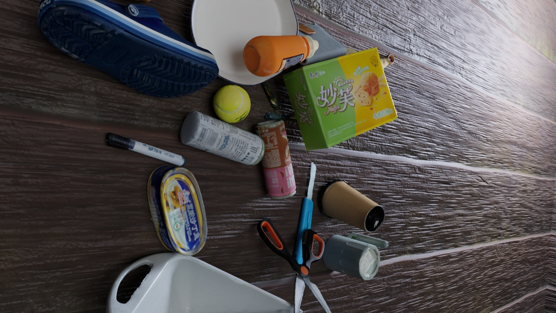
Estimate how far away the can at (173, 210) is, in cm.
64.5
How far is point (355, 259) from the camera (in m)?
0.877
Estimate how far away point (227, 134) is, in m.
0.662
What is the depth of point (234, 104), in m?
0.660
